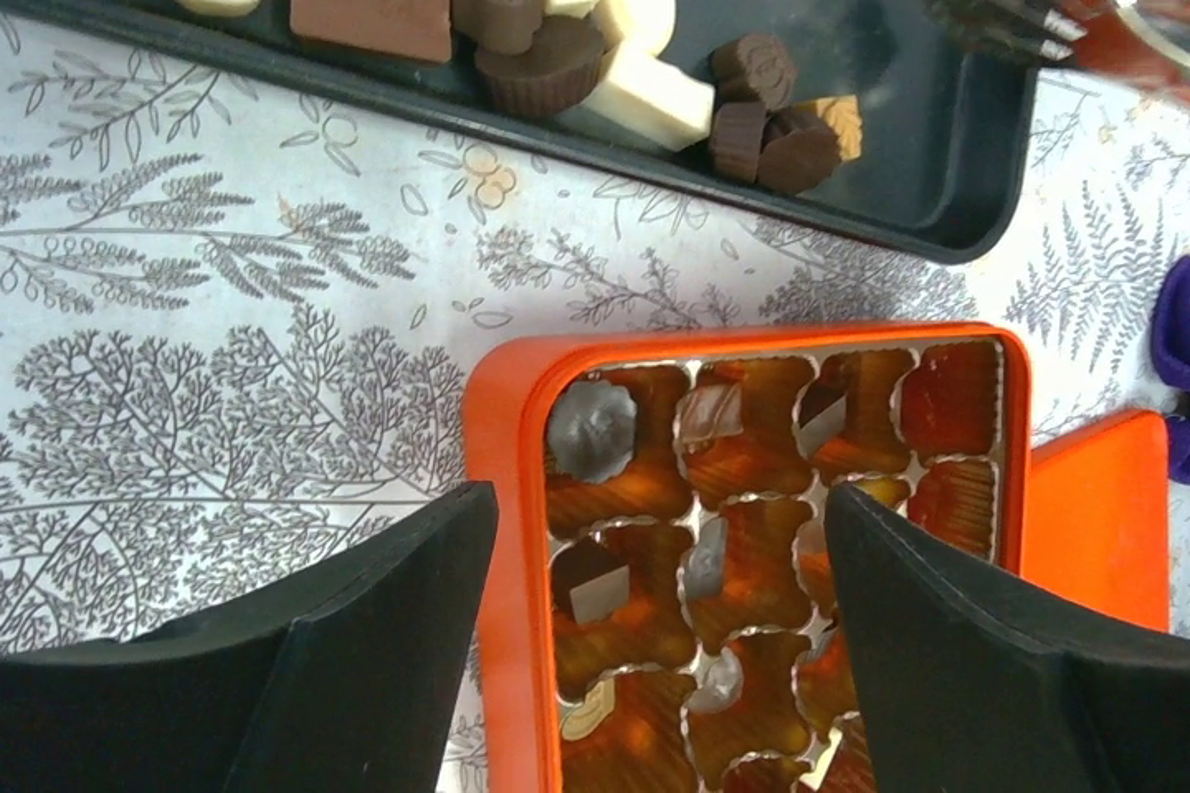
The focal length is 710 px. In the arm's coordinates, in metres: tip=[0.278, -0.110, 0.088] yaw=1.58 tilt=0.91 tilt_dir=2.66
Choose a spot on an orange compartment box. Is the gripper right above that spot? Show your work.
Orange compartment box: at (670, 678)
Spot straight below the gripper: (556, 452)
Error right in the image ≈ 0.031 m
Error up in the image ≈ -0.069 m
Image right, in the arm's axes = (cos(yaw), sin(yaw)) = (cos(1.58), sin(1.58)) = (-0.009, 1.000)
Image up, in the arm's axes = (-sin(yaw), cos(yaw)) = (-1.000, -0.009)
Move = error right × image right + error up × image up = 0.031 × (-0.009, 1.000) + (-0.069) × (-1.000, -0.009) = (0.069, 0.032) m
New position = tip + move = (0.278, -0.110) + (0.069, 0.032) = (0.347, -0.078) m
Length of the move = √(0.069² + 0.032²) = 0.076 m
Lined up (within 0.02 m)? 0.076 ≥ 0.02, so no
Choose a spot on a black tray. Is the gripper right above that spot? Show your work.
Black tray: at (923, 199)
Spot straight below the gripper: (556, 452)
Error right in the image ≈ 0.167 m
Error up in the image ≈ 0.088 m
Image right, in the arm's axes = (cos(yaw), sin(yaw)) = (cos(1.58), sin(1.58)) = (-0.009, 1.000)
Image up, in the arm's axes = (-sin(yaw), cos(yaw)) = (-1.000, -0.009)
Move = error right × image right + error up × image up = 0.167 × (-0.009, 1.000) + 0.088 × (-1.000, -0.009) = (-0.090, 0.166) m
New position = tip + move = (0.278, -0.110) + (-0.090, 0.166) = (0.188, 0.056) m
Length of the move = √((-0.090)² + 0.166²) = 0.189 m
Lined up (within 0.02 m)? 0.189 ≥ 0.02, so no
